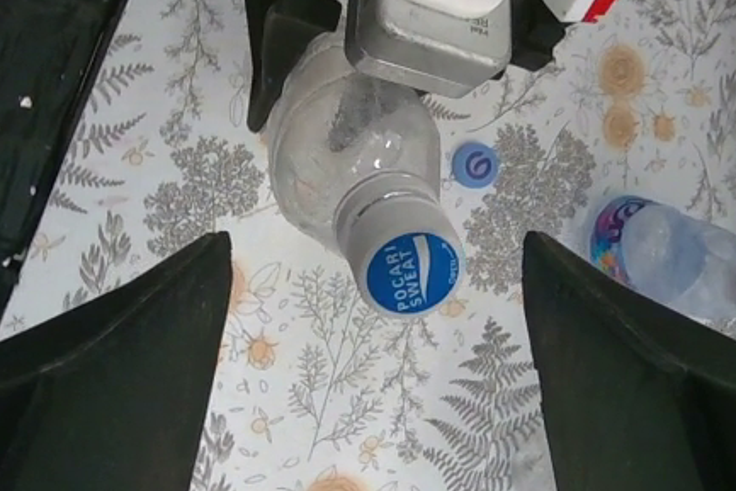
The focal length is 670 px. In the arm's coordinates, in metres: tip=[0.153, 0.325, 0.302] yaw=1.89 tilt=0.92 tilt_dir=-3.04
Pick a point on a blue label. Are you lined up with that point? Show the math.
Blue label: pixel (412, 272)
Where the gripper would land, going straight down: (350, 237)
Gap right in the picture ≈ 0.015 m
Gap up in the picture ≈ -0.009 m
Picture right, in the arm's axes = (cos(yaw), sin(yaw)) = (cos(1.89), sin(1.89)) = (-0.314, 0.949)
Picture up, in the arm's axes = (-sin(yaw), cos(yaw)) = (-0.949, -0.314)
Move = gap right × picture right + gap up × picture up = 0.015 × (-0.314, 0.949) + (-0.009) × (-0.949, -0.314) = (0.004, 0.017) m
Goal = tip + move = (0.153, 0.325) + (0.004, 0.017) = (0.157, 0.342) m
Length of the move = √(0.004² + 0.017²) = 0.017 m
Lined up (within 0.02 m)? 0.017 < 0.02, so yes
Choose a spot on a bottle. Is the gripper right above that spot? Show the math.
Bottle: pixel (352, 136)
Where the gripper would land, going straight down: (350, 237)
Gap right in the picture ≈ 0.007 m
Gap up in the picture ≈ 0.027 m
Picture right, in the arm's axes = (cos(yaw), sin(yaw)) = (cos(1.89), sin(1.89)) = (-0.314, 0.949)
Picture up, in the arm's axes = (-sin(yaw), cos(yaw)) = (-0.949, -0.314)
Move = gap right × picture right + gap up × picture up = 0.007 × (-0.314, 0.949) + 0.027 × (-0.949, -0.314) = (-0.028, -0.002) m
Goal = tip + move = (0.153, 0.325) + (-0.028, -0.002) = (0.125, 0.323) m
Length of the move = √((-0.028)² + (-0.002)²) = 0.028 m
Lined up (within 0.02 m)? 0.028 ≥ 0.02, so no
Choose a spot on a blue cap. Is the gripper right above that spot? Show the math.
Blue cap: pixel (476, 163)
Where the gripper would land, going straight down: (350, 237)
Gap right in the picture ≈ 0.145 m
Gap up in the picture ≈ 0.023 m
Picture right, in the arm's axes = (cos(yaw), sin(yaw)) = (cos(1.89), sin(1.89)) = (-0.314, 0.949)
Picture up, in the arm's axes = (-sin(yaw), cos(yaw)) = (-0.949, -0.314)
Move = gap right × picture right + gap up × picture up = 0.145 × (-0.314, 0.949) + 0.023 × (-0.949, -0.314) = (-0.067, 0.130) m
Goal = tip + move = (0.153, 0.325) + (-0.067, 0.130) = (0.086, 0.455) m
Length of the move = √((-0.067)² + 0.130²) = 0.146 m
Lined up (within 0.02 m)? 0.146 ≥ 0.02, so no
